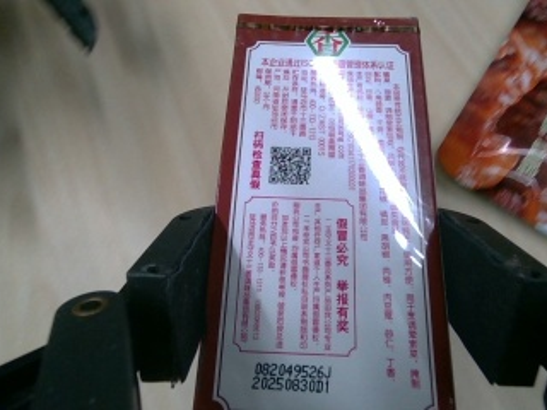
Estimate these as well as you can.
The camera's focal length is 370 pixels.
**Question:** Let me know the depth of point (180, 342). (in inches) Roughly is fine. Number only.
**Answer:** 3

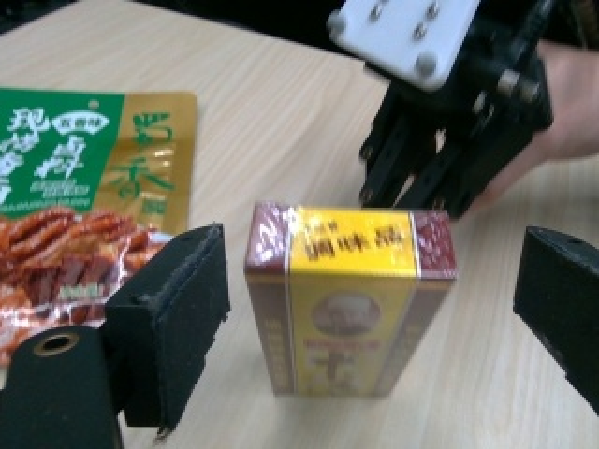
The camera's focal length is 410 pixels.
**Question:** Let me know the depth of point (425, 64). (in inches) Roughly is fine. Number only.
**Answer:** 5

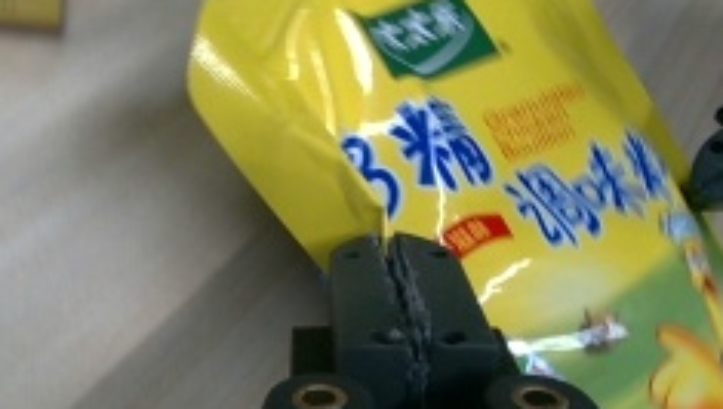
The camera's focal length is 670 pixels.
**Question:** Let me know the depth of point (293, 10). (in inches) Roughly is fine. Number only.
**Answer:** 5

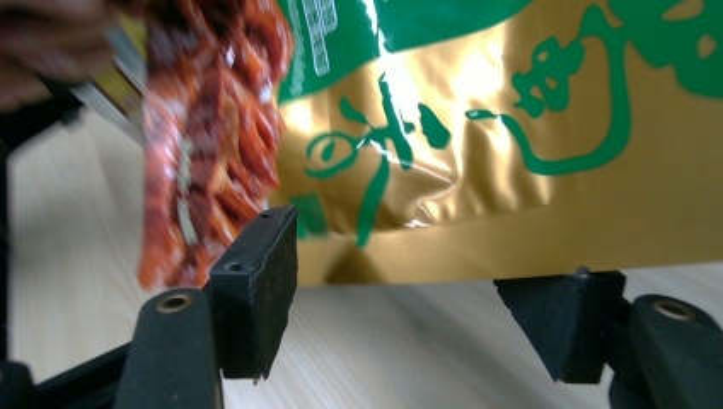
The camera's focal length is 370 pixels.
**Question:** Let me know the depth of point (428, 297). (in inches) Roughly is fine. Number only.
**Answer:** 7

